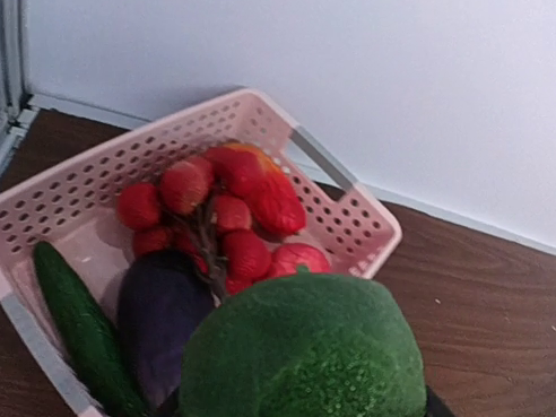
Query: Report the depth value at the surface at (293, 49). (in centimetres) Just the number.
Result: 35.4
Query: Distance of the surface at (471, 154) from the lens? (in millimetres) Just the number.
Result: 461
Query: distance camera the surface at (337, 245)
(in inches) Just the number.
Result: 15.2
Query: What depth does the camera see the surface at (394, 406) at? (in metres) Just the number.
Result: 0.065
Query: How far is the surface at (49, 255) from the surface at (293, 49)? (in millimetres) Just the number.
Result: 287
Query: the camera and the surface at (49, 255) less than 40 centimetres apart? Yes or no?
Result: yes
